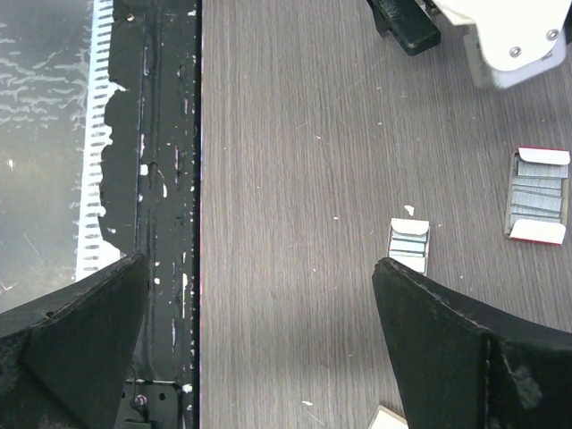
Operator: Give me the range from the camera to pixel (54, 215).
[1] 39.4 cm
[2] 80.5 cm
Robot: 1
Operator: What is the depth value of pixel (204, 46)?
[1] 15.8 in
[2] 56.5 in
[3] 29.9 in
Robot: 1
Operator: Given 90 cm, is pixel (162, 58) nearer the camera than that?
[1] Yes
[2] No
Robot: 1
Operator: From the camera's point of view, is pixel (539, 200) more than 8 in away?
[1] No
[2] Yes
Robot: 2
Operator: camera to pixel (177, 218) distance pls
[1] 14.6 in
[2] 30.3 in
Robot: 1
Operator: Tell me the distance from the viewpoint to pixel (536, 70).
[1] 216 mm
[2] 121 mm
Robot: 1
